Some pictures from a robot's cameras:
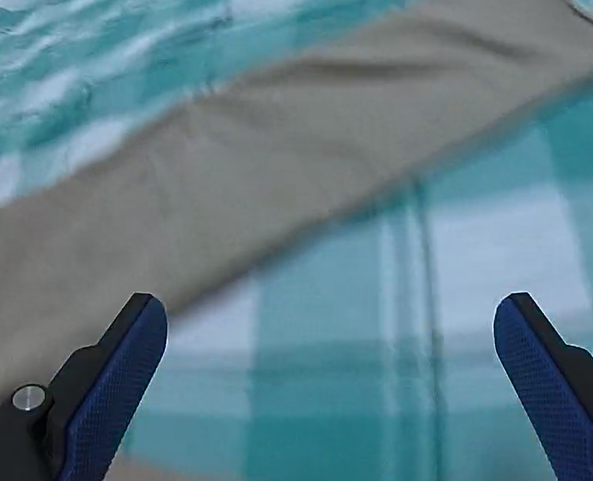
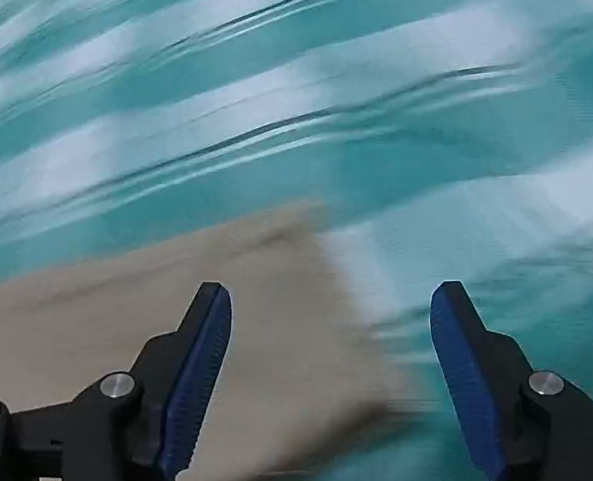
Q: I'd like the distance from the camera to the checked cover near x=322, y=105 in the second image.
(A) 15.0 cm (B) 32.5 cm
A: B
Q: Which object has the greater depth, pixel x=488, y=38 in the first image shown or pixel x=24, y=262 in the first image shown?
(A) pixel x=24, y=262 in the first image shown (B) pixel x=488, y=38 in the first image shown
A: A
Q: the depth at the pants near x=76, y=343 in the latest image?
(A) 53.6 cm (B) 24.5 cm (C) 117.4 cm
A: B
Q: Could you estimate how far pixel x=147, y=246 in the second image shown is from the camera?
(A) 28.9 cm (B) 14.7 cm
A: A
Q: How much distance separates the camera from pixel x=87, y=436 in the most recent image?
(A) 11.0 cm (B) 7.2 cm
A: B
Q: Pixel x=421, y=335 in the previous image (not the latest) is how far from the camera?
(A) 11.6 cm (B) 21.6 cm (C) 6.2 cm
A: B
